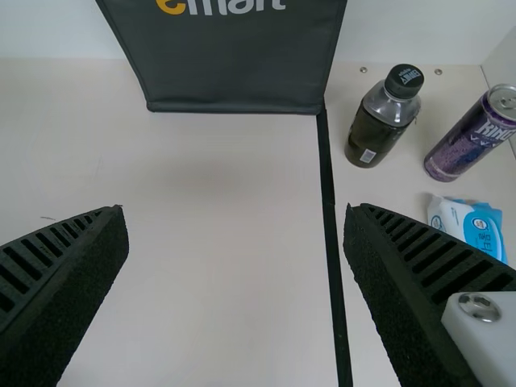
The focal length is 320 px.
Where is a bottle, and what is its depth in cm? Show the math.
Position in the image: (391, 105)
Endpoints: (363, 99), (404, 130)
Size in pixels = sqrt((404 - 363)**2 + (130 - 99)**2) = 51 px
Real size ~ 6.7 cm
Depth = focal length * real size / size in pixels = 320 * 6.7 / 51 = 42.0 cm
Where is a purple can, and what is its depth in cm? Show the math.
Position in the image: (488, 124)
Endpoints: (461, 119), (491, 149)
Size in pixels = sqrt((491 - 461)**2 + (149 - 119)**2) = 42 px
Real size ~ 5.4 cm
Depth = focal length * real size / size in pixels = 320 * 5.4 / 42 = 41.1 cm
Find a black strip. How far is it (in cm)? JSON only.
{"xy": [325, 159], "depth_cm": 51.4}
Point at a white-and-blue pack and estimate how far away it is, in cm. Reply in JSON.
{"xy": [473, 222], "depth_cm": 42.3}
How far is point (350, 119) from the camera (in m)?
0.550
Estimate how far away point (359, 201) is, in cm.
48.5
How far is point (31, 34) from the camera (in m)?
0.553
